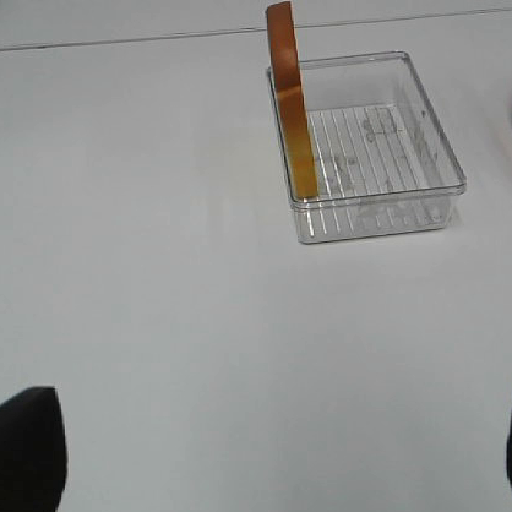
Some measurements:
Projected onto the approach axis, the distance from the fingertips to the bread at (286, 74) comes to 36.3 centimeters.
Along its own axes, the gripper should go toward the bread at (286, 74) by 0.6 centimeters right and 4.7 centimeters up.
